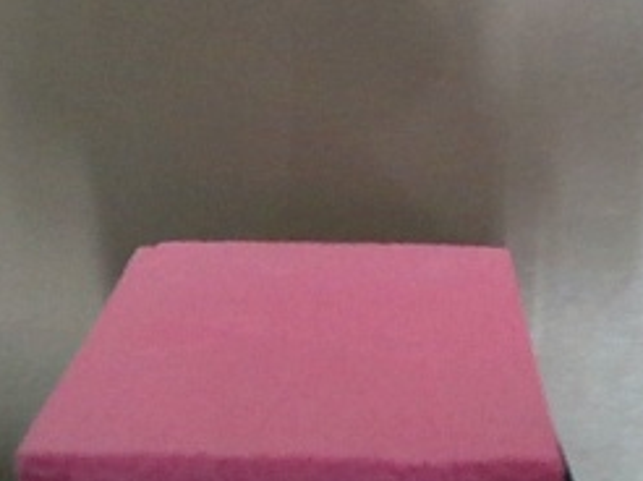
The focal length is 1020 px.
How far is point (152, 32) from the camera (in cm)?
17.4
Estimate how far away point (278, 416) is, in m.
0.118
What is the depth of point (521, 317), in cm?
14.2
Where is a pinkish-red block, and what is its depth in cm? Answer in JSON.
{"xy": [296, 474], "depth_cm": 11.0}
